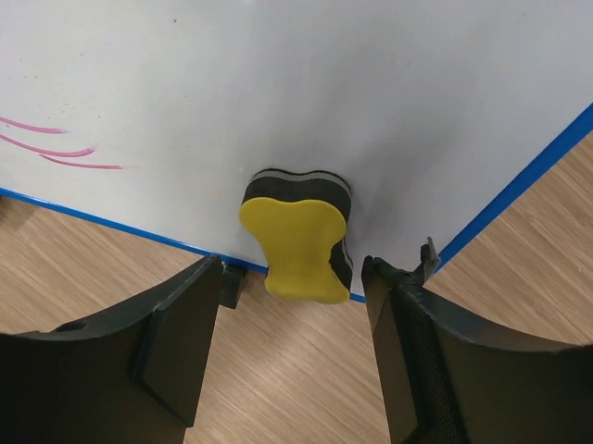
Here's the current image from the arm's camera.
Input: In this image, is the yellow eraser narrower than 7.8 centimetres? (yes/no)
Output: Yes
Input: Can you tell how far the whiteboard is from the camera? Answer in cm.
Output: 10.2 centimetres
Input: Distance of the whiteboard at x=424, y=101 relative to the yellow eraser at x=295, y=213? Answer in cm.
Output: 5.4 centimetres
